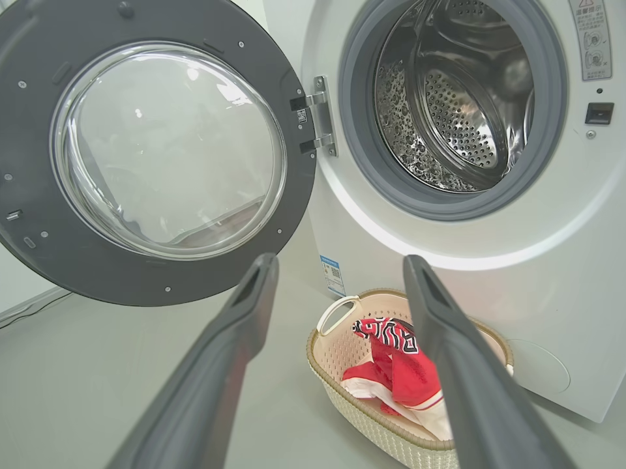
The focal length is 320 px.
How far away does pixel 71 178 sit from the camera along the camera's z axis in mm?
361

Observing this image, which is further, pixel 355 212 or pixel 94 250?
pixel 355 212

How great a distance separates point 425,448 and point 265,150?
0.430 metres

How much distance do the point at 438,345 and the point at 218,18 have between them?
46.3cm

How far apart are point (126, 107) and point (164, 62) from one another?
6.8cm

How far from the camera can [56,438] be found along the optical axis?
24.10 inches

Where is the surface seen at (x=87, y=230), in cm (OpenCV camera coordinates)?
(-27.1, -0.5, 39.2)

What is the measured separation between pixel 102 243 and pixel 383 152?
1.390ft

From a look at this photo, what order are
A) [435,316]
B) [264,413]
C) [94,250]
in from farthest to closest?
[264,413] > [94,250] > [435,316]

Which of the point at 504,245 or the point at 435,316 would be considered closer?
the point at 435,316

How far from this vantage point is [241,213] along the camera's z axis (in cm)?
48.2

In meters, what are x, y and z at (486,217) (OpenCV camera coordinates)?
(0.228, -0.023, 0.416)

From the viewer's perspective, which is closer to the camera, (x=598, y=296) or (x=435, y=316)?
(x=435, y=316)

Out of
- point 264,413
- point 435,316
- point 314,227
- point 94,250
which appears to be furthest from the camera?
point 314,227

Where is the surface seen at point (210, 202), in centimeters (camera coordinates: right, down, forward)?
(-14.0, -4.4, 44.5)

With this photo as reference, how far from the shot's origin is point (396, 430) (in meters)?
0.367

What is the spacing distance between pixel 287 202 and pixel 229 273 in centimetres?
14.7

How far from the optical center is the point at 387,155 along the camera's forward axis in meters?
0.529

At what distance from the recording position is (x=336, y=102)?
1.682 ft

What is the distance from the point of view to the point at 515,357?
0.463 meters

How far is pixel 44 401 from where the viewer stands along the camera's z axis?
70.0 centimetres

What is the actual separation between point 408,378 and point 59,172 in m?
0.491

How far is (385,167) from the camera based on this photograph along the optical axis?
1.711 feet
